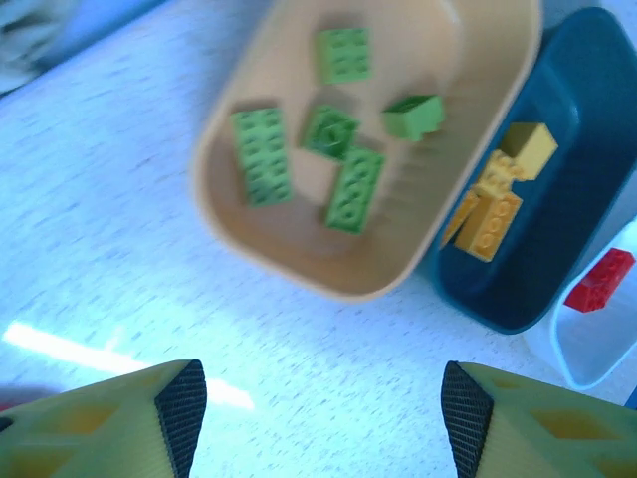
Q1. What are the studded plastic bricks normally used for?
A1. They are normally joined together to build toy models and structures.

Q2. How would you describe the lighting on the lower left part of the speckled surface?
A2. The lighting there is very bright, with a glaring streak of light across the surface.

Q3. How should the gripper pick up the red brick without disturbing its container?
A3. It should descend from directly above, grasp the brick gently by its opposite sides, and lift it straight up clear of the container's walls.

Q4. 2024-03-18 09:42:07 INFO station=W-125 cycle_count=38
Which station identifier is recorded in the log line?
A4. The recorded station identifier is W-125.

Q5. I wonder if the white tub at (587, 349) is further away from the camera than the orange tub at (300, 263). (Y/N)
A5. Y.

